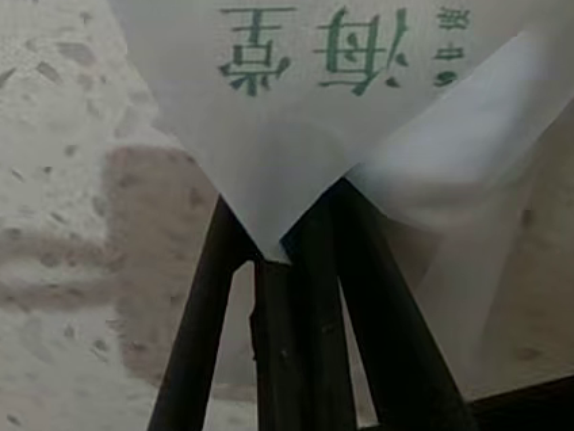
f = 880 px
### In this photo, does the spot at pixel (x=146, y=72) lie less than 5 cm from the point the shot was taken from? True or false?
false

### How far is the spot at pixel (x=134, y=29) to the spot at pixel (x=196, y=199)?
3.2 cm

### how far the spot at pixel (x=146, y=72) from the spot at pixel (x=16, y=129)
2.7 cm

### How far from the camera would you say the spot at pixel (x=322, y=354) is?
9.4 cm

